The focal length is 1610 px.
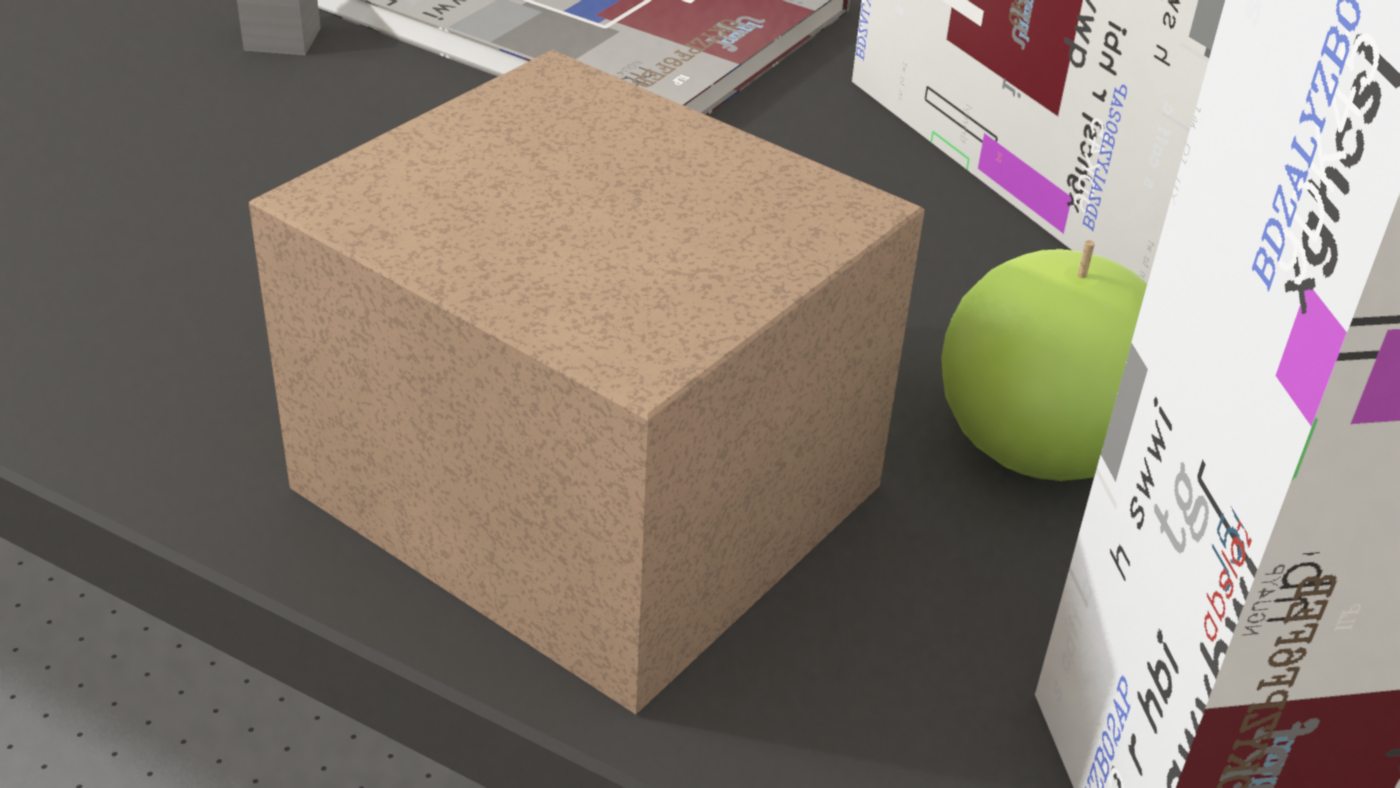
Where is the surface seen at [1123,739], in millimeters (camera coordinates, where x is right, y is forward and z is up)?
(87, 331, -71)

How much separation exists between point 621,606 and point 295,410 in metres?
0.105

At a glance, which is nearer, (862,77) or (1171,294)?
(1171,294)

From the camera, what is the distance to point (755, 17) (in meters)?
0.628

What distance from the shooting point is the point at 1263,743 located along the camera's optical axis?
0.304 m

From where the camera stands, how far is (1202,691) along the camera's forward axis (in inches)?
11.60

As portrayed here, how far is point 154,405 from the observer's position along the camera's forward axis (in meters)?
0.447

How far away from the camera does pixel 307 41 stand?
0.612m

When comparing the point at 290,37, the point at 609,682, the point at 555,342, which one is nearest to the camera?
the point at 555,342

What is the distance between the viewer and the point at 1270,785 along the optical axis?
31.3 centimetres

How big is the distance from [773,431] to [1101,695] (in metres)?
0.091

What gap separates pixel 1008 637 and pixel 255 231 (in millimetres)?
204

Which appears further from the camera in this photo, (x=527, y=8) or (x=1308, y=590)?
(x=527, y=8)

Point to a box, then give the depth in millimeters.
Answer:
[586,359], 328 millimeters

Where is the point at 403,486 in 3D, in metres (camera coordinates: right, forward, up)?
(-0.071, 0.386, -0.022)

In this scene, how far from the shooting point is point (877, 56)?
596mm

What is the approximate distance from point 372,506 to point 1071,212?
0.254 meters

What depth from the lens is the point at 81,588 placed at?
1.282m
